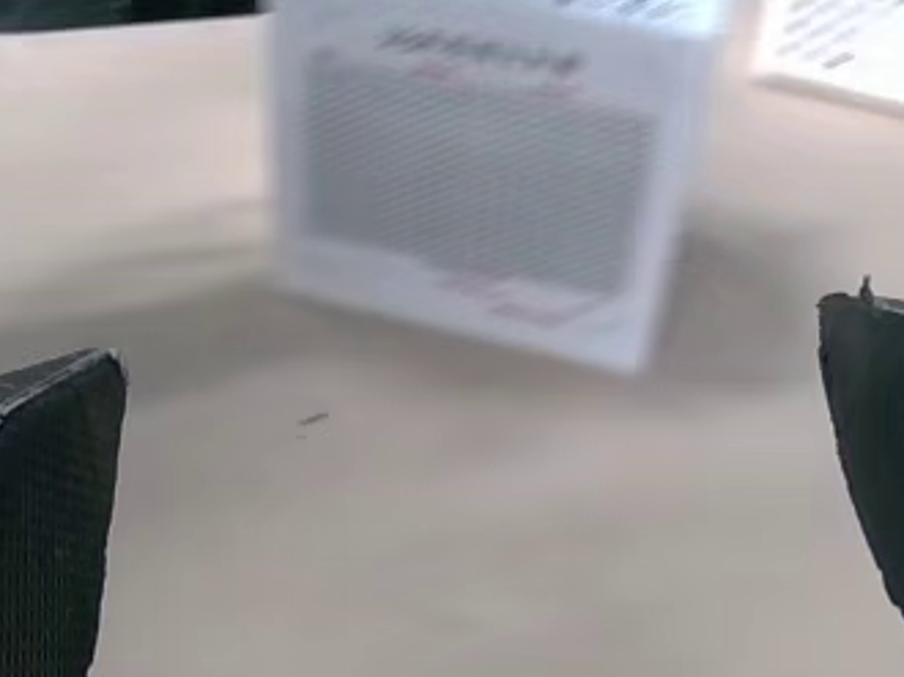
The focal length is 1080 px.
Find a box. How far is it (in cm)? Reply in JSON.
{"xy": [494, 119], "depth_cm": 38.5}
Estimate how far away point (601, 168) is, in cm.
37.4
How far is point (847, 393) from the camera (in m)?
0.10
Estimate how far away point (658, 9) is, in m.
0.36
